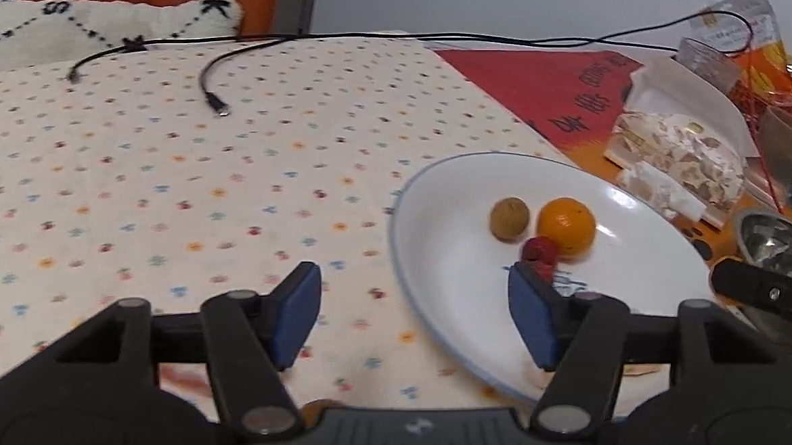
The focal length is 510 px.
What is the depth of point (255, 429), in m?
0.057
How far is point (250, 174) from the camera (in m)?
0.320
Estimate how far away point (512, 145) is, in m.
0.438
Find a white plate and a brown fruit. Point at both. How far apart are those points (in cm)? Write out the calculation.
White plate: at (455, 189), depth ~ 31.3 cm
Brown fruit: at (510, 220), depth ~ 30.3 cm
Gap in the image plane ~ 3.7 cm
Depth gap = 31.3 - 30.3 = 1.0 cm
Straight-line distance = sqrt(gap in the image plane**2 + depth gap**2) = sqrt(3.7**2 + 1.0**2) = 3.8 cm
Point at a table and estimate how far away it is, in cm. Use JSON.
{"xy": [82, 189], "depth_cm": 26.5}
